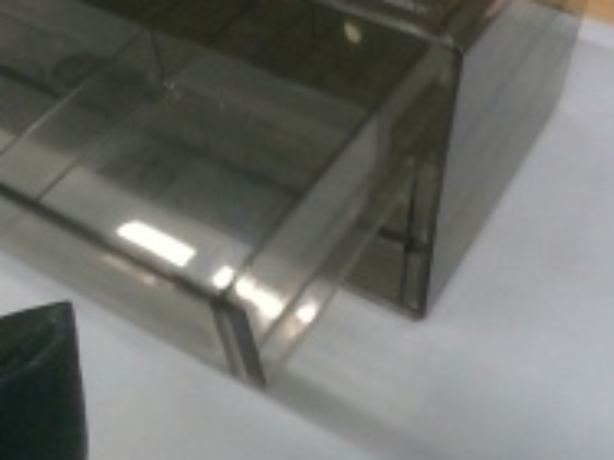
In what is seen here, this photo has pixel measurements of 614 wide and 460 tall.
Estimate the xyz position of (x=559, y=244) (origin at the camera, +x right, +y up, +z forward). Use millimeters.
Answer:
(93, -5, 256)

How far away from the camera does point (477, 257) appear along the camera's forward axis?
25.4 cm

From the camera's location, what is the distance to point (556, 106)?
30.6 centimetres

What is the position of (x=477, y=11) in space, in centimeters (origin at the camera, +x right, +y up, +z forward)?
(4.0, 5.0, 16.7)

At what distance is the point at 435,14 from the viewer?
0.166 m

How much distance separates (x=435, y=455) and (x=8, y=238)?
12.9cm

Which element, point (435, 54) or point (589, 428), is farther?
point (589, 428)

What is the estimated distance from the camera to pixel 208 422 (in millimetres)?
216

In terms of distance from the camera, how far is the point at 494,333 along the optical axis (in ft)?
0.761

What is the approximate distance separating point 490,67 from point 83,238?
0.355 ft

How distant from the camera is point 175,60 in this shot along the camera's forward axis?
0.203 m

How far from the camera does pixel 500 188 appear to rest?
0.262m

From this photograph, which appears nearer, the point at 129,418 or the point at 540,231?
the point at 129,418

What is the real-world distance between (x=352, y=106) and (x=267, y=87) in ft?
0.082

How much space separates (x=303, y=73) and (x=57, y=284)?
0.410 feet

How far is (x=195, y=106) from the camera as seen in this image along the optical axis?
0.210m

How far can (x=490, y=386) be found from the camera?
0.719 feet

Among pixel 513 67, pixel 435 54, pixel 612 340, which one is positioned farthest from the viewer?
pixel 612 340

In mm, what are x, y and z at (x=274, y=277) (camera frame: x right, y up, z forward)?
(-6, -9, 138)

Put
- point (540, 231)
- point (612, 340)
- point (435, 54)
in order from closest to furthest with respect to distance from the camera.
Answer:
point (435, 54)
point (612, 340)
point (540, 231)

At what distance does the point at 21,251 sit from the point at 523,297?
0.521ft

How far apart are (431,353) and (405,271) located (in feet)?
0.098

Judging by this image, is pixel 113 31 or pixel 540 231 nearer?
pixel 113 31
